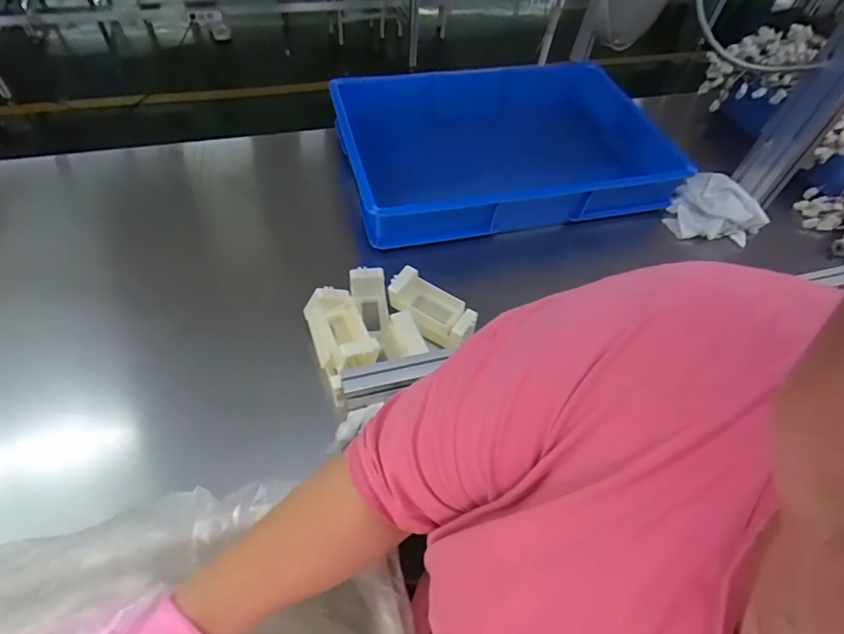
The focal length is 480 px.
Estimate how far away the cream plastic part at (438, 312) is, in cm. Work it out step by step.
Endpoints: (390, 281), (470, 335)
Physical span ~ 14.2 cm
Span in the image = sqrt((470 - 390)**2 + (335 - 281)**2) = 97 px
Depth = focal length * physical span / span in the image = 480 * 14.2 / 97 = 70.3 cm
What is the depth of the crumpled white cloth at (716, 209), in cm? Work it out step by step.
Endpoints: (661, 220), (770, 221)
Physical span ~ 19.8 cm
Span in the image = sqrt((770 - 661)**2 + (221 - 220)**2) = 109 px
Depth = focal length * physical span / span in the image = 480 * 19.8 / 109 = 87.2 cm
